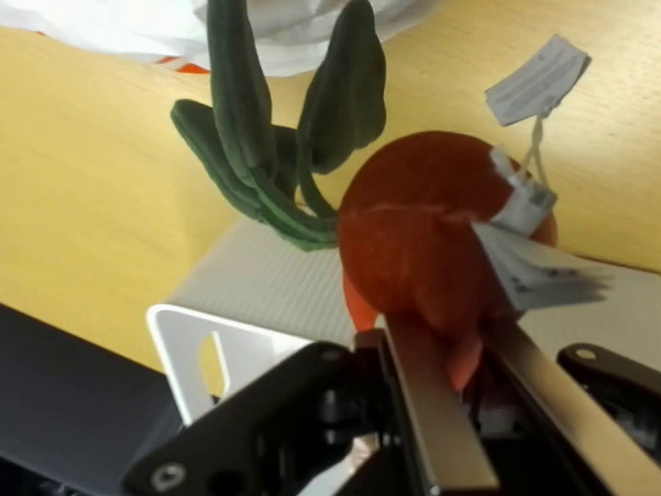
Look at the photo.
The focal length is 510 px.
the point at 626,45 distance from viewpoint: 11.9 in.
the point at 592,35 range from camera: 12.0 in.
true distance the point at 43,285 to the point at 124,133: 13.4 in.
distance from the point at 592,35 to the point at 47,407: 33.5 in.
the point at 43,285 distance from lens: 27.7 in.
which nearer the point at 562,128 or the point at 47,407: The point at 562,128.
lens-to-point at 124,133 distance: 19.1 in.
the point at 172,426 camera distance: 32.1 in.
